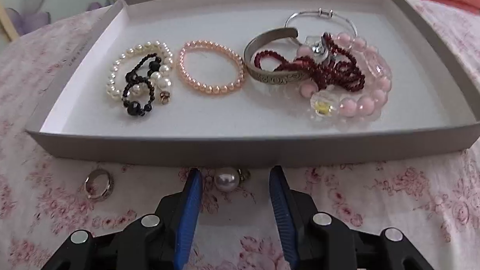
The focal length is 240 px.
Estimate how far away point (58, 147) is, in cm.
13.4
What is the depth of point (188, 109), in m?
0.165
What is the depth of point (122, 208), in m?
0.124
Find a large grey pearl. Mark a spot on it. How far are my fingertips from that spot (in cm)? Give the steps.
Where the fingertips would meet: at (238, 180), depth ≈ 12.9 cm
Large grey pearl: at (227, 178), depth ≈ 12.2 cm
Ahead = object depth − fingertip depth = 12.2 − 12.9 = -0.7 cm
Right of the fingertips ≈ -0.6 cm
Down from the fingertips ≈ -0.3 cm
Straight-line distance = √(ahead² + right² + down²) = √((-0.7)² + (-0.6)² + (-0.3)²) = 1.0 cm
